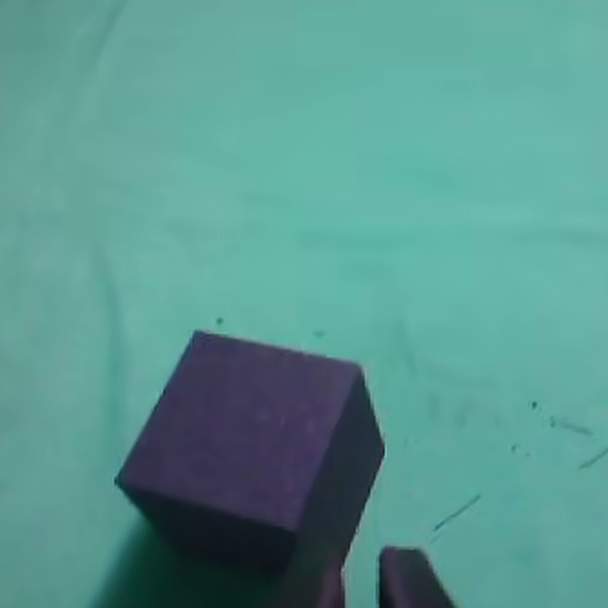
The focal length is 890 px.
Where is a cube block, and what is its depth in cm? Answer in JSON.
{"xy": [253, 463], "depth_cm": 24.2}
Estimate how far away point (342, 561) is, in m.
0.28
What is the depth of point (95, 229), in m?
0.38
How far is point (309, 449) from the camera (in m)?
0.24
